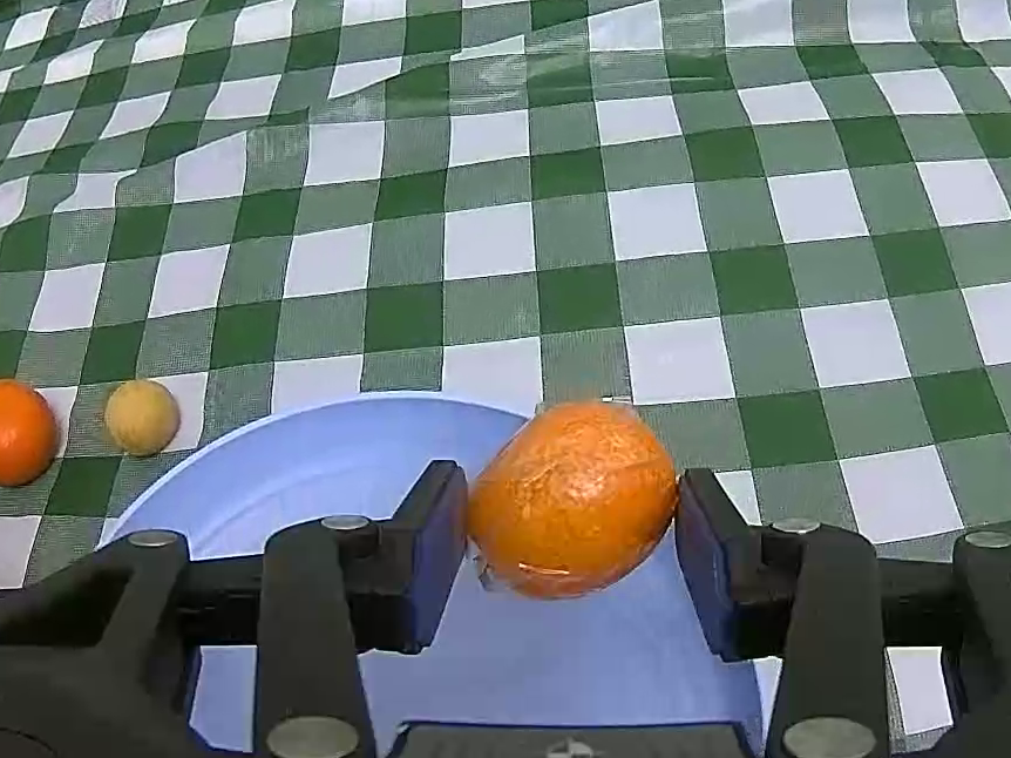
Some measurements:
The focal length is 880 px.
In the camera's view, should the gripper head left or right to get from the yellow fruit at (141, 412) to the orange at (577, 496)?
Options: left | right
right

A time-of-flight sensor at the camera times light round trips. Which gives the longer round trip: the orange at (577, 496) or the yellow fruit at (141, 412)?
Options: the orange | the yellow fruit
the yellow fruit

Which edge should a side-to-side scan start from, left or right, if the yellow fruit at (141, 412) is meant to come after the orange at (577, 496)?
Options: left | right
right

